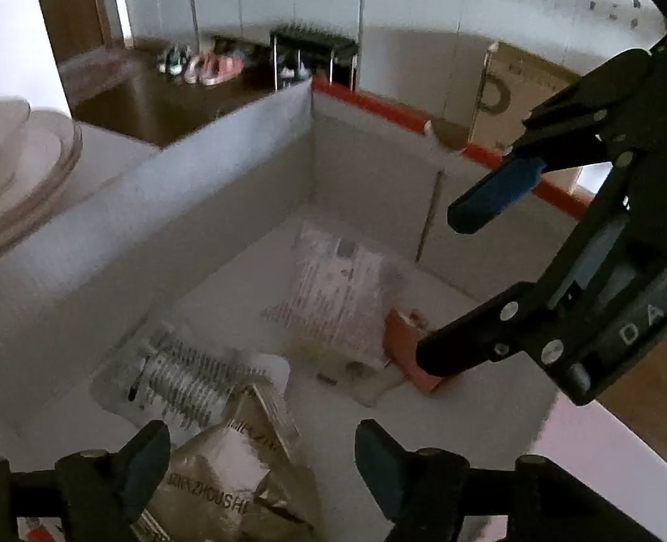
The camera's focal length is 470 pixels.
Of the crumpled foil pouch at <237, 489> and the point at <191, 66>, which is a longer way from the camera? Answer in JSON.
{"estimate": "point at <191, 66>"}
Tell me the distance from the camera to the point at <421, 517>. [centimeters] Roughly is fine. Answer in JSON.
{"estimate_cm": 7}
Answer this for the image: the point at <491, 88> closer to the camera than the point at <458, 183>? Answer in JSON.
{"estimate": false}
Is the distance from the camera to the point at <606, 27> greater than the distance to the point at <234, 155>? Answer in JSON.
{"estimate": true}
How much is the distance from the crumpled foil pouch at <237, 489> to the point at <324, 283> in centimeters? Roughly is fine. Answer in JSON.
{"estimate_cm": 12}
